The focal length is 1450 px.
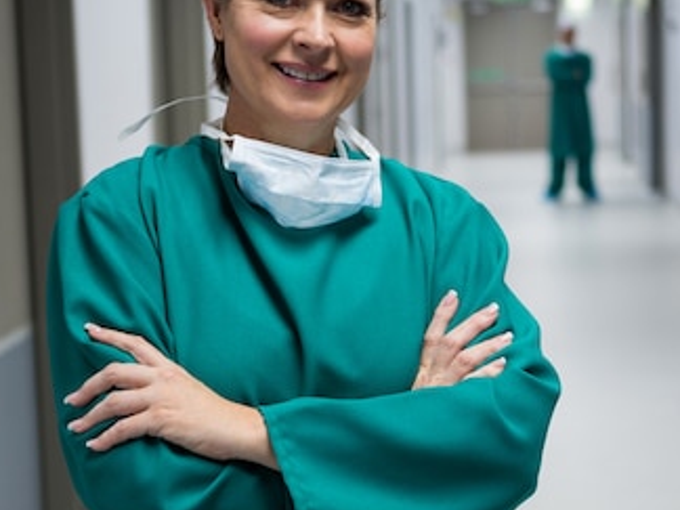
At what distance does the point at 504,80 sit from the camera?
2231 cm

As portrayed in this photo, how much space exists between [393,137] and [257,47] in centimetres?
1098

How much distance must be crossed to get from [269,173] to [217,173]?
2.8 inches

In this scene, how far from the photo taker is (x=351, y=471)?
1.33 m

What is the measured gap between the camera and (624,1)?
717 inches

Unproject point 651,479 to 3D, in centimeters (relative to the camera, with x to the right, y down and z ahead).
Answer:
(103, 74, 474)

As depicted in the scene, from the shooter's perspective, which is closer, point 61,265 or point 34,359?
point 61,265

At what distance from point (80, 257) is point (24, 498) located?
1.77 metres

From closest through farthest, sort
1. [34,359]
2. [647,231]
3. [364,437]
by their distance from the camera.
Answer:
[364,437] → [34,359] → [647,231]

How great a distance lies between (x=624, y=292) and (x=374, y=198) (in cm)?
718

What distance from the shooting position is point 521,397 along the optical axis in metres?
1.40

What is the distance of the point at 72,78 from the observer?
305 cm

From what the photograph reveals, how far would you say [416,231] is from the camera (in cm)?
148

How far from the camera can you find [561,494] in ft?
15.2

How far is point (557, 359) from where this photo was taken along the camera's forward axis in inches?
260

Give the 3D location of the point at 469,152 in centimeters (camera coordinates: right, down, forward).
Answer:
(200, -159, 2235)

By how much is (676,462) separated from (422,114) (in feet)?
36.5

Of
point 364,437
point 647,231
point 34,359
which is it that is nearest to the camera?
point 364,437

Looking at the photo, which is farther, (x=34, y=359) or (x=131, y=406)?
(x=34, y=359)

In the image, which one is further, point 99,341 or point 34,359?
point 34,359

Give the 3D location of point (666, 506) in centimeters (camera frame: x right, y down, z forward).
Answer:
(101, 78, 446)

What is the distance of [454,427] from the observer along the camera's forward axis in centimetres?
136
